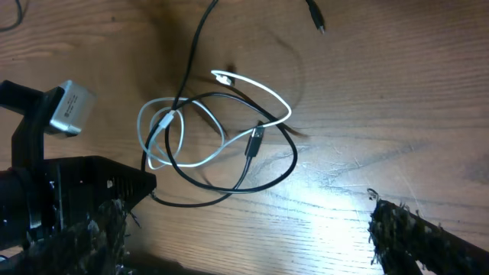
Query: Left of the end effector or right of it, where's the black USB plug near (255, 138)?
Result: right
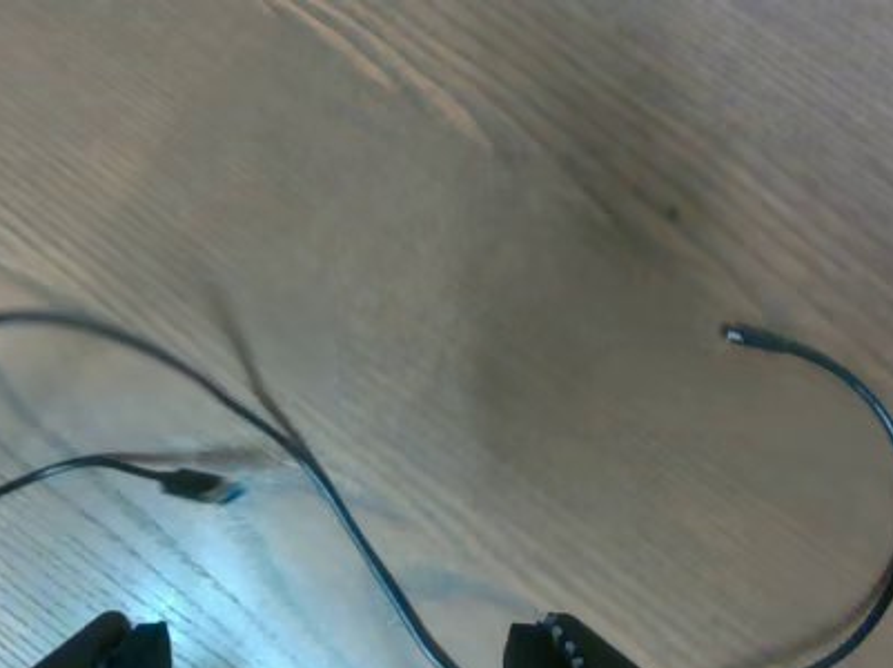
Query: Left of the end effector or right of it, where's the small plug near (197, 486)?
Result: left
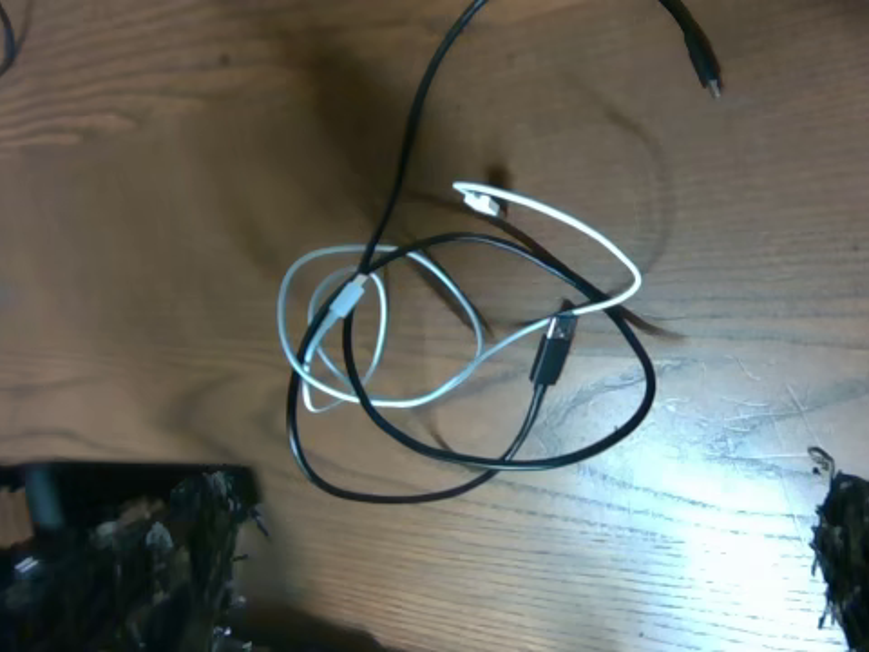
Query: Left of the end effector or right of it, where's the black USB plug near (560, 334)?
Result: right
